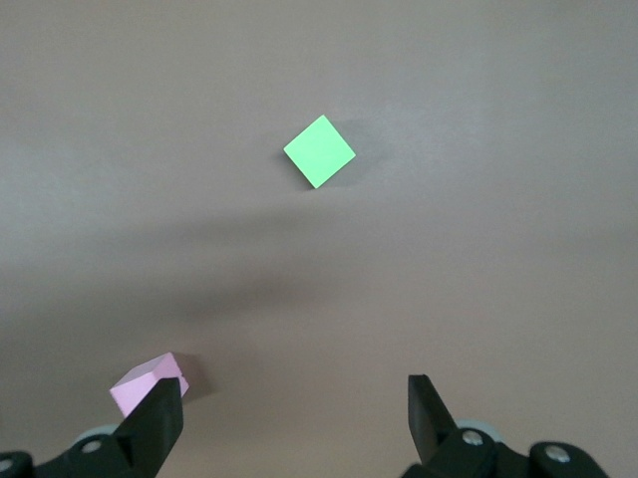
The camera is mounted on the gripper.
### please estimate depth for pixel 267,122
~496 millimetres.

### Tell me how far into the scene pixel 181,254 sits, measured from the camera.
~525 millimetres.

### Answer this for the image: pixel 208,58 closer to the camera than pixel 233,405? (Y/N)
Y.

### Give the 3D distance separating pixel 66,175 and pixel 181,254.
~185 millimetres.

### Give me the depth of pixel 66,175.
~511 millimetres.

### Looking at this photo, what's the depth of pixel 575,41?
~472 millimetres.

### Taking depth into account, what's the distance between pixel 208,58 and pixel 267,122?
~108 millimetres.

### Compute the depth of pixel 245,450 in camera coordinates.
~570 millimetres.

